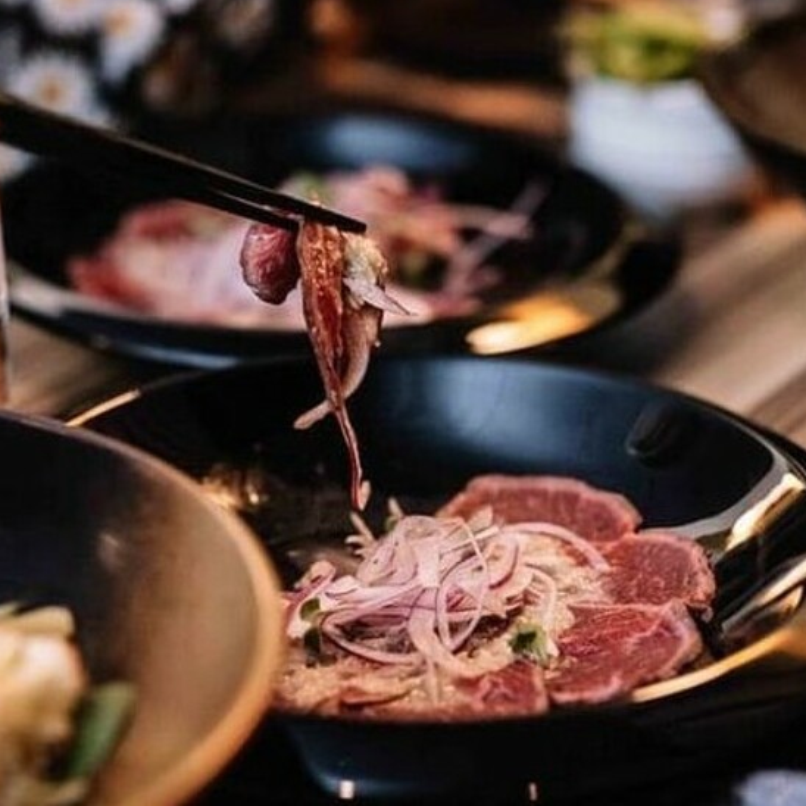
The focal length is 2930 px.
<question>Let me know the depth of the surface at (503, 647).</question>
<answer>Roughly 0.782 meters from the viewpoint.</answer>
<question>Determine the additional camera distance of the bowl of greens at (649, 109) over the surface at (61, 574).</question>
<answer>0.409 meters, approximately.</answer>
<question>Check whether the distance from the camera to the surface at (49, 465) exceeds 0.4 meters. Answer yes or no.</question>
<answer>yes</answer>
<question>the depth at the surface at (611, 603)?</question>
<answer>The surface at (611, 603) sits about 0.802 meters away.</answer>
